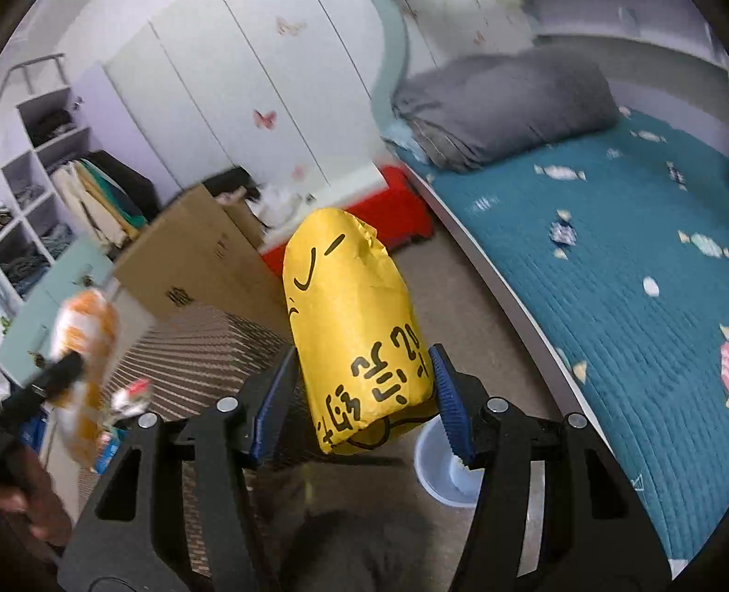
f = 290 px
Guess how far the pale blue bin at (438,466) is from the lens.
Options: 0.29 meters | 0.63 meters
0.63 meters
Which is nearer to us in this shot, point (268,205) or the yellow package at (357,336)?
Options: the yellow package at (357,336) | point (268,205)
the yellow package at (357,336)
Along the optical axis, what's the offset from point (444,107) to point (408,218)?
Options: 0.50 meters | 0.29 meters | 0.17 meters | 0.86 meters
0.50 meters
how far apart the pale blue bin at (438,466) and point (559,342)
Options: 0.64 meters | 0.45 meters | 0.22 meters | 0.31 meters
0.45 meters
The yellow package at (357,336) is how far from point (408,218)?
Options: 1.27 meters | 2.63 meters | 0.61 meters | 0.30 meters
1.27 meters
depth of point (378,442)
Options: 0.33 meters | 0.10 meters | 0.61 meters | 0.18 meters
0.10 meters
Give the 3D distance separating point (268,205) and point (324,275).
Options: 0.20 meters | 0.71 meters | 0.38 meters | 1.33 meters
1.33 meters
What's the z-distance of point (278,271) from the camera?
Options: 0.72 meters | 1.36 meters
1.36 meters
